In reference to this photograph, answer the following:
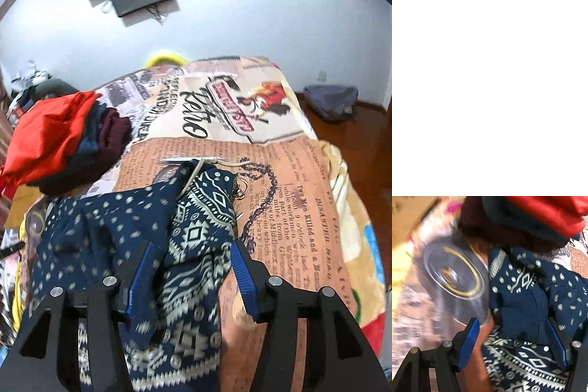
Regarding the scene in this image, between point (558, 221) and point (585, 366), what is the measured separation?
19.1 cm

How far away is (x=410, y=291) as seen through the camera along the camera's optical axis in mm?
155

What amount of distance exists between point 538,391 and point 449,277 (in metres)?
0.215

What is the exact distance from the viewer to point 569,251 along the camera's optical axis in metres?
0.306

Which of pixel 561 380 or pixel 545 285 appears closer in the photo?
pixel 561 380

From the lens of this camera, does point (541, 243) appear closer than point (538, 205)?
No

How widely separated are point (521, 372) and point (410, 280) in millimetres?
213

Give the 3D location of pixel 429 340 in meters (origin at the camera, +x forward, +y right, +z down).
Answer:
(0.141, -0.082, 0.061)

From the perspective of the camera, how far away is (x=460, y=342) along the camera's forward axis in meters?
0.083

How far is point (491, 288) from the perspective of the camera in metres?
0.194

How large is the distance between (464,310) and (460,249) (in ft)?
0.337

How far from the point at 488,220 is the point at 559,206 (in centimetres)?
12.4

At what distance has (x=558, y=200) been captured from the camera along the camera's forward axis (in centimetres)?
11.5

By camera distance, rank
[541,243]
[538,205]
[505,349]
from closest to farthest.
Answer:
[538,205] → [505,349] → [541,243]

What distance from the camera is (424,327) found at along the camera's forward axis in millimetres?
144

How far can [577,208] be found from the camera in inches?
4.58

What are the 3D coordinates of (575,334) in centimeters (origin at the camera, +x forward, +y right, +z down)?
(16.3, 14.0, 7.1)

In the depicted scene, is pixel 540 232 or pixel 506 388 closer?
pixel 506 388

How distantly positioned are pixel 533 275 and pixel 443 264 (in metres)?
0.156

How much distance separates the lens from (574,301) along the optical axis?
179 mm

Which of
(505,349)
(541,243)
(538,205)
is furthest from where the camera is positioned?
(541,243)

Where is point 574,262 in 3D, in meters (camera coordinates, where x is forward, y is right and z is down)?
(0.286, 0.241, -0.090)

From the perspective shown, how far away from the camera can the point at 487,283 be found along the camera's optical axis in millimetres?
199
